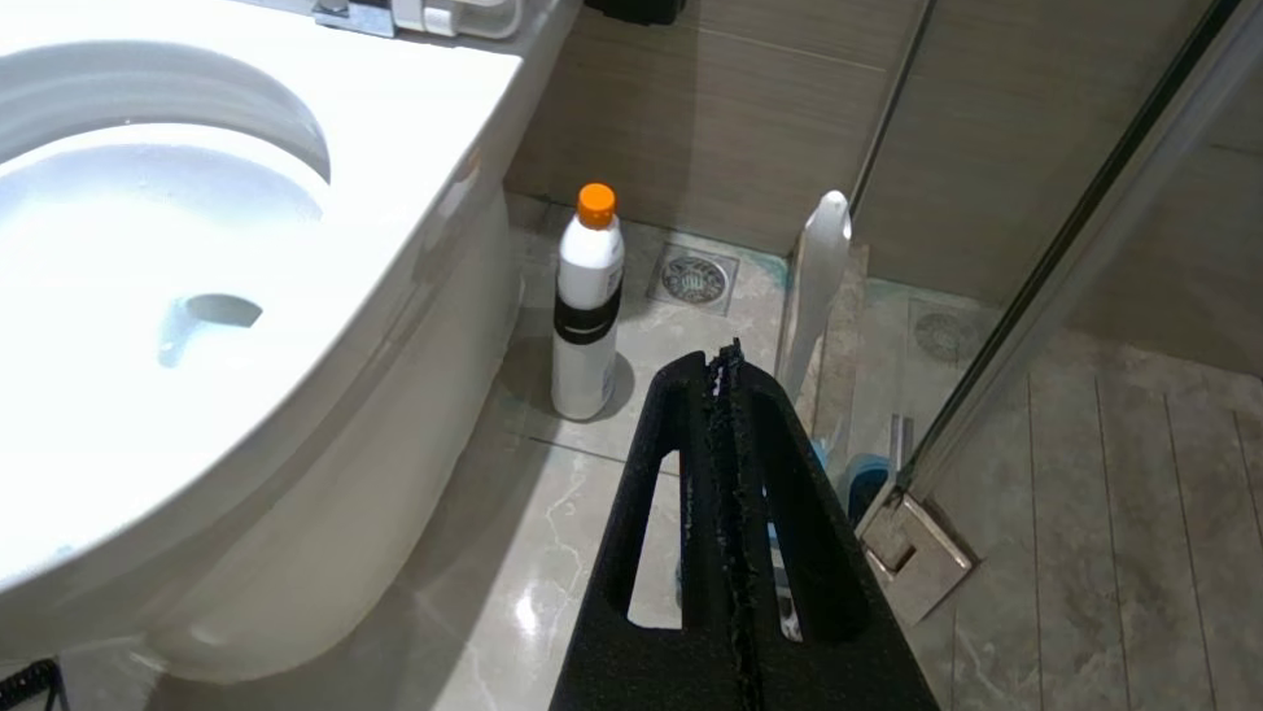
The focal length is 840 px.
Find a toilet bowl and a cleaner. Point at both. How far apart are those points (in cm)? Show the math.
Toilet bowl: at (46, 332), depth ≈ 57.8 cm
Cleaner: at (588, 304), depth ≈ 76.8 cm
Offset across the image ≈ 37.2 cm
Depth offset = 76.8 - 57.8 = 19.0 cm
Total distance = sqrt(offset across the image^2 + depth offset^2) = sqrt(37.2^2 + 19.0^2) = 41.8 cm
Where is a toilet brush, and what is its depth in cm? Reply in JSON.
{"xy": [816, 280], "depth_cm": 49.4}
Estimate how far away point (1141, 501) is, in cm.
88.2
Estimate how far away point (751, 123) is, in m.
0.931
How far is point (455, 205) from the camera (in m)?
0.517
